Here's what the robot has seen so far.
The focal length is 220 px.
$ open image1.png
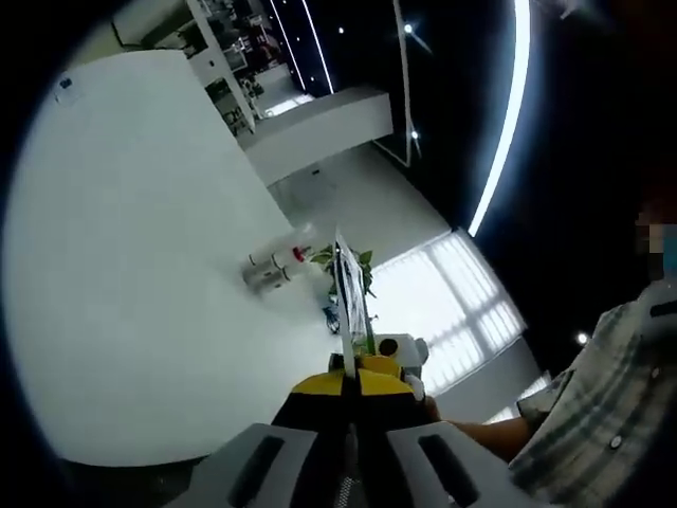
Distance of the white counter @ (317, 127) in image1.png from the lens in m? 2.40m
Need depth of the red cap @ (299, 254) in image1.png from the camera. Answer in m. 0.49m
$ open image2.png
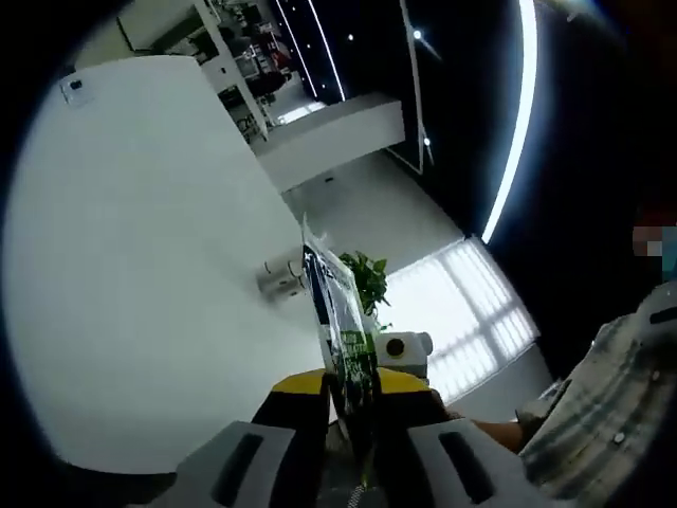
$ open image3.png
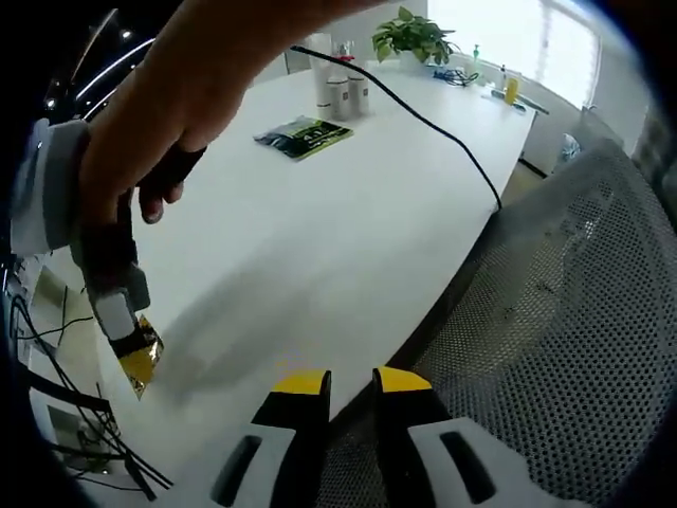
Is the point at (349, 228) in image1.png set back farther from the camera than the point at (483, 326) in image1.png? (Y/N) Y
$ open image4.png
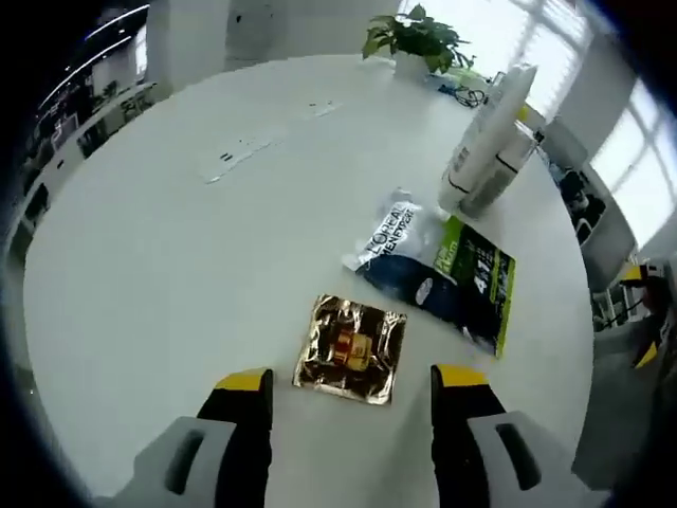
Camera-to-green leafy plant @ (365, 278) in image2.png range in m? 1.20m
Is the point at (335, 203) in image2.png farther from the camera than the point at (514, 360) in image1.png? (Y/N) Y
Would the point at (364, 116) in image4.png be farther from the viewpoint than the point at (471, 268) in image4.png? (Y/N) Y
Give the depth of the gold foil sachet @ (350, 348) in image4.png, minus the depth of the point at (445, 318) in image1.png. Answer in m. -2.34m
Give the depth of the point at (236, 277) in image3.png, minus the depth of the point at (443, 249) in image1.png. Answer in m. -2.65m
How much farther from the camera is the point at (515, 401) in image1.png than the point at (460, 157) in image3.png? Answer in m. 1.54m
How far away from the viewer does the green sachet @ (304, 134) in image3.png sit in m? 0.32m
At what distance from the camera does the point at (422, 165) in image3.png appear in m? 0.26m
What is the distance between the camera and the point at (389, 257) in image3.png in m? 0.19m
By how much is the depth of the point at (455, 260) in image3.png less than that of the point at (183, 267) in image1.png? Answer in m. 0.07m
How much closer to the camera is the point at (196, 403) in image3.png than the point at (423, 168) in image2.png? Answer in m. 3.20m
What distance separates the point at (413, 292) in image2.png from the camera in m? 2.70m
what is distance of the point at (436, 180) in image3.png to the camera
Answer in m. 0.25m
